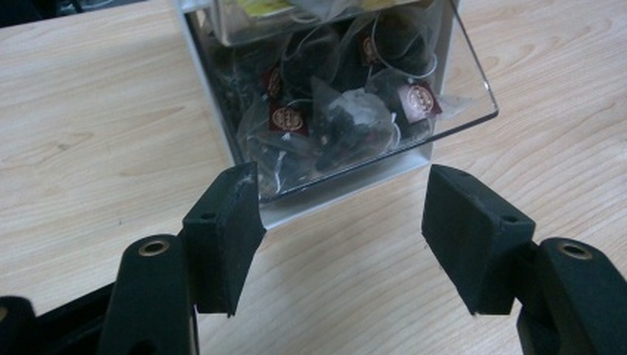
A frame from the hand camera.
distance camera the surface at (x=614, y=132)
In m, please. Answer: Approx. 0.260 metres
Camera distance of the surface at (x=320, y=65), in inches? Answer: Approx. 6.1 inches
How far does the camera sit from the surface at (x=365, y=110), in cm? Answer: Approx. 15.2 centimetres
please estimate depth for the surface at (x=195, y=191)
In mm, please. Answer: Approx. 222 millimetres
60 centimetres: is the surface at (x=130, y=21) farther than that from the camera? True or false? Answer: False
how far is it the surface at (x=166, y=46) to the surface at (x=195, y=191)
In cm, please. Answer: Approx. 18.1 centimetres
